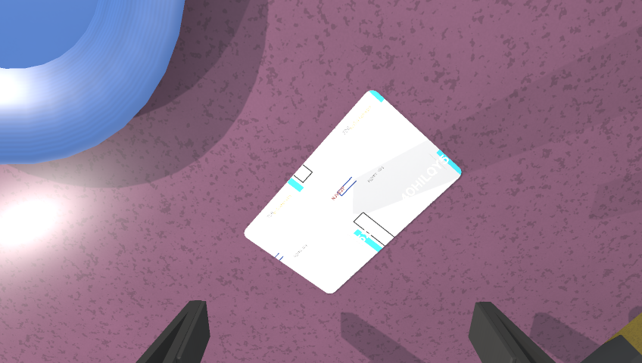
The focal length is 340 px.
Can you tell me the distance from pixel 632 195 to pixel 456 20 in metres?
0.11

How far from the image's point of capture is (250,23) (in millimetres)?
123

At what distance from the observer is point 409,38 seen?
0.410 feet

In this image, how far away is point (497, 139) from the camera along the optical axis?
13.9cm

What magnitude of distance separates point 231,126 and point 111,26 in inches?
2.02

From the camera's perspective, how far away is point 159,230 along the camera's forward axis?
0.16 metres

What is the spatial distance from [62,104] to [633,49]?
210 mm

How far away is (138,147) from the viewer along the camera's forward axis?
0.14 meters

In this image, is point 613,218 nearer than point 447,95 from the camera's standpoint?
No

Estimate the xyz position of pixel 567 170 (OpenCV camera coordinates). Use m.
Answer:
(0.104, -0.005, 0.144)

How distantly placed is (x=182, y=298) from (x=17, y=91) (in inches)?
4.36

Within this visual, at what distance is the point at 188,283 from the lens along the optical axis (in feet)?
0.55

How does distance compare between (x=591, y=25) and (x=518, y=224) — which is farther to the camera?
(x=518, y=224)

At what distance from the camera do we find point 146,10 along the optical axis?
0.360ft

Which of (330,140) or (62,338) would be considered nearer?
(330,140)

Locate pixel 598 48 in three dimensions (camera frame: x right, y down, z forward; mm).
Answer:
(102, -49, 126)

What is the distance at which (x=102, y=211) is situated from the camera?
0.15 metres
